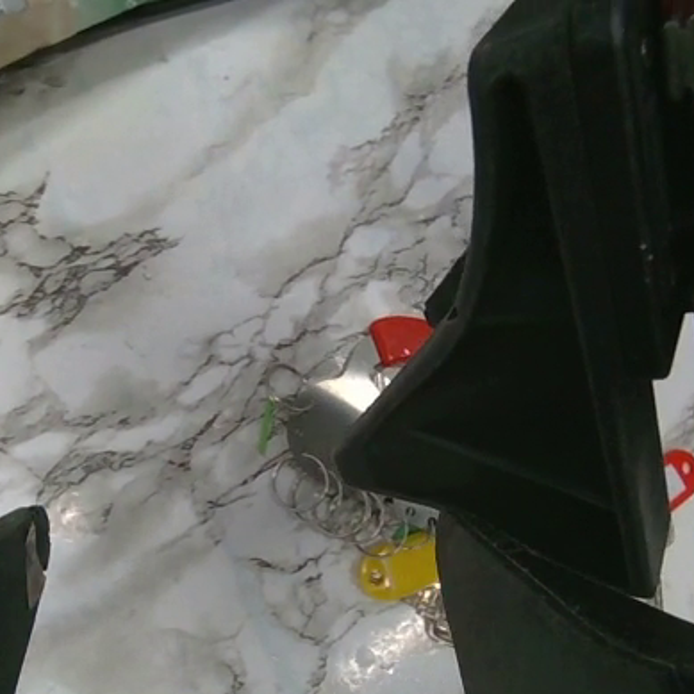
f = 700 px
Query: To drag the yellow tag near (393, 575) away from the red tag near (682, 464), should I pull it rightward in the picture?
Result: No
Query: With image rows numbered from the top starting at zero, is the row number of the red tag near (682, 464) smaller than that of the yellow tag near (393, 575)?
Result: Yes
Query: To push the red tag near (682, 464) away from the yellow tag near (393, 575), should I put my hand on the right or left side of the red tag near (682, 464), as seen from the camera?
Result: Left
